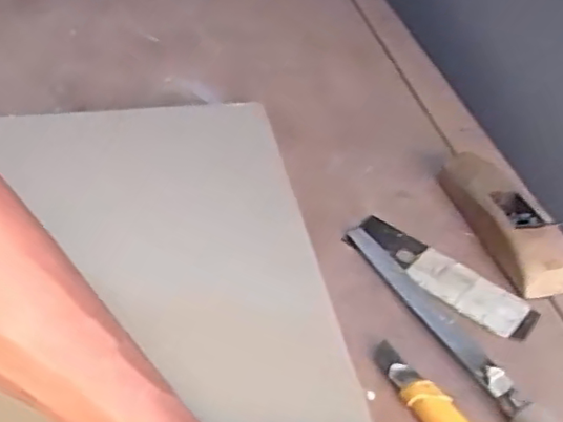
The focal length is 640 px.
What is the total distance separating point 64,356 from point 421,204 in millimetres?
465

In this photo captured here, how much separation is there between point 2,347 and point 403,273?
0.391m

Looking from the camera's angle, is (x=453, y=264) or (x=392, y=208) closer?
(x=453, y=264)

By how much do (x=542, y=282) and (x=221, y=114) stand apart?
1.289ft

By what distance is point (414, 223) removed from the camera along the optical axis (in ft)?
2.154

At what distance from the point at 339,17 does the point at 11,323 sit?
0.950 metres

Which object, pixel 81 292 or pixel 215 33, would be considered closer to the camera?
pixel 81 292

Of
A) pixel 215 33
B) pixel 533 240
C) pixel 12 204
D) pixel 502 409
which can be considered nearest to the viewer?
pixel 12 204

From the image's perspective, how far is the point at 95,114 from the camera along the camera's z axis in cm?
74.5

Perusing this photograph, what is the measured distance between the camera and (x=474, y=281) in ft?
1.924

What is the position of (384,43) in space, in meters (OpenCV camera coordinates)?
(0.167, -0.272, 1.052)

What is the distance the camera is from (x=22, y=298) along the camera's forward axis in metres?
0.277

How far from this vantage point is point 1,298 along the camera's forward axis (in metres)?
0.273

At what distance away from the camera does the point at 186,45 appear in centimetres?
97.5

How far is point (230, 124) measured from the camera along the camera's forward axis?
2.409 ft

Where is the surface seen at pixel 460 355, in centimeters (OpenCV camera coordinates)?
(14.0, 11.3, 51.2)

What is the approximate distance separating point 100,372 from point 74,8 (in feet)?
3.071

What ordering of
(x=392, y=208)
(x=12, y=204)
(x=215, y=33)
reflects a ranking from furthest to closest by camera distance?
(x=215, y=33) → (x=392, y=208) → (x=12, y=204)

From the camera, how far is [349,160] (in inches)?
28.80

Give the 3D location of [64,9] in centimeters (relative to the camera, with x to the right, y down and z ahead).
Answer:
(-37.3, -34.6, 109.4)

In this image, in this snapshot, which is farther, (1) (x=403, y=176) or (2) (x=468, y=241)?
(1) (x=403, y=176)

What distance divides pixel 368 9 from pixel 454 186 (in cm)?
64.2

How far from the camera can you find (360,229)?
0.629 m
